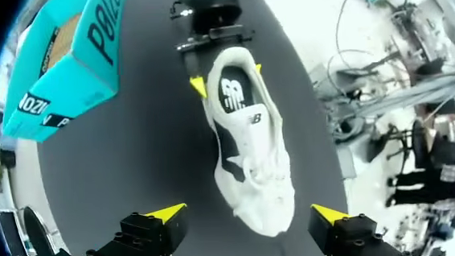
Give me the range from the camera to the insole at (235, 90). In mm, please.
About 253 mm
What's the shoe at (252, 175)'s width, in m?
About 0.086 m
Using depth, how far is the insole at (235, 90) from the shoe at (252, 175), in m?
About 0.130 m
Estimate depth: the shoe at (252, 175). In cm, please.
About 21.4 cm
